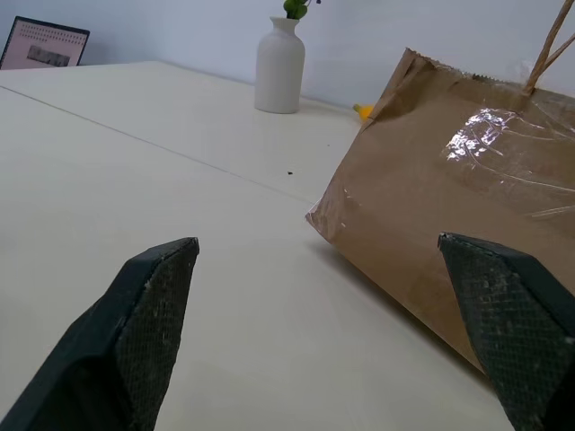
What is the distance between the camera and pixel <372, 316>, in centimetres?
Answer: 20.8 centimetres
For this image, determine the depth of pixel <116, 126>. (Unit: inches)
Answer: 17.6 inches
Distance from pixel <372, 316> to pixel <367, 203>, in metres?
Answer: 0.067 metres
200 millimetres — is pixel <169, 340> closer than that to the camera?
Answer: yep
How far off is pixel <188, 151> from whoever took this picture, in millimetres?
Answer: 401 millimetres
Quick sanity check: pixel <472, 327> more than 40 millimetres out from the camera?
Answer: yep
